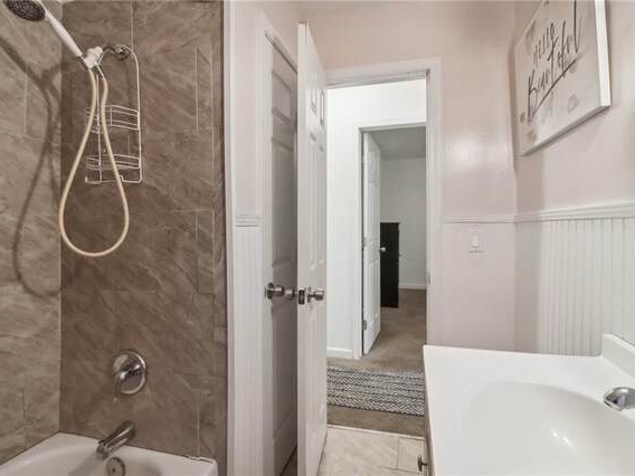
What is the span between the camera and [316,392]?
164 cm

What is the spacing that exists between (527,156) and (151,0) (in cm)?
176

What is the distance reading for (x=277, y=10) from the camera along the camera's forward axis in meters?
1.55

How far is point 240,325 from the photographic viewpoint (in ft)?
3.81

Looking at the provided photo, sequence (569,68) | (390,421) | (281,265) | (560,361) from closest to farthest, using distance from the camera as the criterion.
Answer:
(560,361)
(569,68)
(281,265)
(390,421)

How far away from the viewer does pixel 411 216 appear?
20.2ft

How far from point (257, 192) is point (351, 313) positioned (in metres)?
1.85

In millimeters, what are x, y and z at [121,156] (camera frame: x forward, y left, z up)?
(1173, 724, 299)

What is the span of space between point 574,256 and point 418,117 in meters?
1.97

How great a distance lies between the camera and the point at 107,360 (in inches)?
48.9

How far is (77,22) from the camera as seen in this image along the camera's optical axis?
1.26 m

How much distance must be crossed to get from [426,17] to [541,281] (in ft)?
5.07

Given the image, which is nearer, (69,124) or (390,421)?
(69,124)

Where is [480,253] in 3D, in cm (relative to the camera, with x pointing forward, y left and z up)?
(177, -90, -8)

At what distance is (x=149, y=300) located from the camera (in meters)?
1.19

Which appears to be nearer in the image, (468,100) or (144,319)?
(144,319)

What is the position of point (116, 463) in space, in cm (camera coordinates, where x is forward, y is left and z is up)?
(117, 74, -83)

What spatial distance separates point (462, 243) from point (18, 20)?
85.6 inches

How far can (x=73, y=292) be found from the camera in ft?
4.22

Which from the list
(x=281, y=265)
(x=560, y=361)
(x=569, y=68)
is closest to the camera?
(x=560, y=361)

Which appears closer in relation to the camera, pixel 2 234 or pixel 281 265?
pixel 2 234

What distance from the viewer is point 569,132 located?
1154 mm

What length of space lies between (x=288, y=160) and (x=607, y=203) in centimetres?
131
